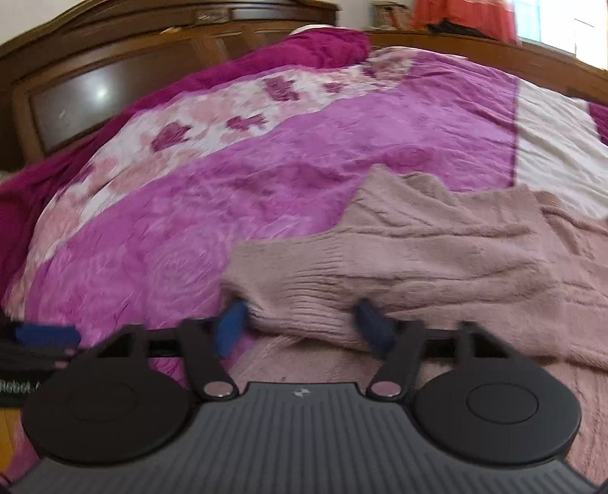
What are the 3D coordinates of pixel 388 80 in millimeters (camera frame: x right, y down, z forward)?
(318, -588, 920)

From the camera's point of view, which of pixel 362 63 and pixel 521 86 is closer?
pixel 521 86

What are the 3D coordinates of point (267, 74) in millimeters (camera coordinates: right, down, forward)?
(-105, -471, 724)

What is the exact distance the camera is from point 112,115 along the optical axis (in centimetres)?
68.9

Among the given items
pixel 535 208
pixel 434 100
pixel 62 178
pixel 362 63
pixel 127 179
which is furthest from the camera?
pixel 362 63

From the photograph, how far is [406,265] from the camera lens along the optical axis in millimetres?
172

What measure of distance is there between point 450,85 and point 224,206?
2.500ft

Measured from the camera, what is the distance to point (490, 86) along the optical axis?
0.63m

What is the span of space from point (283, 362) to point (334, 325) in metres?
0.03

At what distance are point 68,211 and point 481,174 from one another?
0.59m

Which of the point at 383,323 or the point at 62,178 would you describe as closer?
the point at 383,323

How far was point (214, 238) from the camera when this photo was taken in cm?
25.0

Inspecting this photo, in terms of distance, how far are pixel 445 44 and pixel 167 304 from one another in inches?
95.86

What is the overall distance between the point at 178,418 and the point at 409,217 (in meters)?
0.22

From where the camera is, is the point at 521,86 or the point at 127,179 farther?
the point at 521,86

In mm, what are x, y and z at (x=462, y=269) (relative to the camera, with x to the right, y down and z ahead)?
(107, 22, 170)

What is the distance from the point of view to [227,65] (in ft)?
2.25

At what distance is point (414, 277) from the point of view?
0.16 metres

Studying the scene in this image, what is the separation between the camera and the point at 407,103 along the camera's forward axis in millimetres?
615

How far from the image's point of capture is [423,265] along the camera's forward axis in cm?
17.4

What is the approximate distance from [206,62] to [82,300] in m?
1.04

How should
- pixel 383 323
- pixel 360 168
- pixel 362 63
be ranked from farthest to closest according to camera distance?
pixel 362 63 > pixel 360 168 > pixel 383 323

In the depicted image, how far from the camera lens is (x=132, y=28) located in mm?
702
